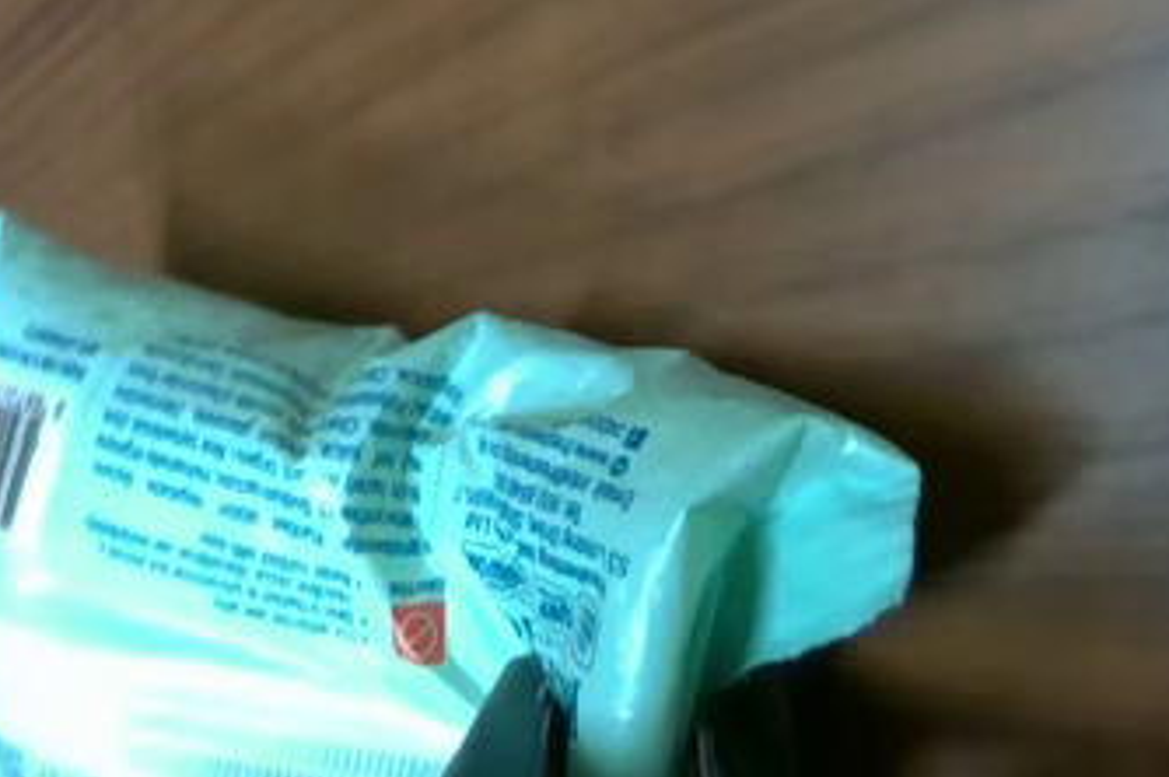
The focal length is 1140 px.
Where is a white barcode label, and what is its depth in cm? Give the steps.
Position in the image: (8, 414)
Opposite edges: (4, 526), (9, 386)
Span in pixels = sqrt((9 - 4)^2 + (526 - 386)^2) = 140 px
Actual span ≈ 1.4 cm
Distance = focal length * actual span / span in pixels = 1140 * 1.4 / 140 = 11.4 cm
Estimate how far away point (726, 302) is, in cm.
10.5
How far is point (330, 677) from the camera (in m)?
0.10
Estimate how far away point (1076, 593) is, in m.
0.09
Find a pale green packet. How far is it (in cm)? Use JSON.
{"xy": [302, 512], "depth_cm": 10.3}
